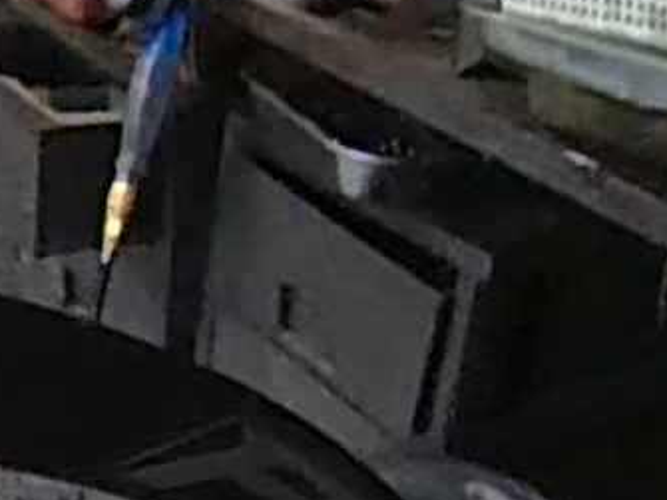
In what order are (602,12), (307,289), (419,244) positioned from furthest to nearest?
(307,289) > (419,244) > (602,12)

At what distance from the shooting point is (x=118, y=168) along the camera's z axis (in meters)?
1.293

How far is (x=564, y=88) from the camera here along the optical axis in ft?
3.366

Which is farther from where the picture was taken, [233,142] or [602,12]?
[233,142]

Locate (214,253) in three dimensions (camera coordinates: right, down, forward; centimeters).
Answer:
(-10.9, 0.4, 135.6)

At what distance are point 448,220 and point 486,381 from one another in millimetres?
125

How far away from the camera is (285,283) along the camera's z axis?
1275 millimetres

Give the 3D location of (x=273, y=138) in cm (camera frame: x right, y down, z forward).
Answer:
(-5.0, -9.5, 126.6)

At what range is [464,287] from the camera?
3.585 ft

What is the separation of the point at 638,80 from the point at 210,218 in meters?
0.545

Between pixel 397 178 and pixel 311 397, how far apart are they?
0.229 m

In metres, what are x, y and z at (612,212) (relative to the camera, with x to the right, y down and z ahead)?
(0.177, -0.024, 0.920)

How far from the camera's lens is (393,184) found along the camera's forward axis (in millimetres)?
1153

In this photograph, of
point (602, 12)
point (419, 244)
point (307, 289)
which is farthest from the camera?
point (307, 289)

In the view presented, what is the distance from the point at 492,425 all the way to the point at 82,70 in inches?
21.92

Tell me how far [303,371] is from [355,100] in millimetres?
242

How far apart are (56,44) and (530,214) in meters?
0.580

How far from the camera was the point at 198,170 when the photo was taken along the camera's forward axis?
1.363 meters

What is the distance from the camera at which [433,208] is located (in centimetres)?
112.1

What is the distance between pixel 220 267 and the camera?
4.433 ft

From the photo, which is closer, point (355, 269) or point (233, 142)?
point (355, 269)

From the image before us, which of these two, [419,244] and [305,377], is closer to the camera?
[419,244]

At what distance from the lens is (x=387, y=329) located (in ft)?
3.857
